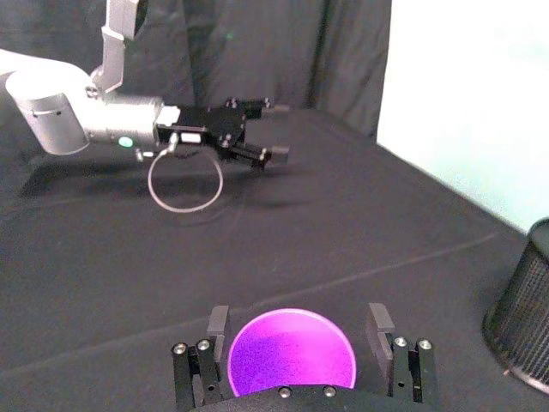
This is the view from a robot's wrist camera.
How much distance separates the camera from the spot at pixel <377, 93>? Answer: Approx. 86.3 cm.
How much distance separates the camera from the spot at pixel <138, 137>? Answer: Approx. 37.8 cm.
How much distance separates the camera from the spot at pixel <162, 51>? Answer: Approx. 71.3 cm.
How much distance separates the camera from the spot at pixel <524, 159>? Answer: Approx. 66.4 cm.
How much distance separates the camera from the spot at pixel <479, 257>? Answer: Approx. 36.1 cm.
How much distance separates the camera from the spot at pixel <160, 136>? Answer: Approx. 38.4 cm.
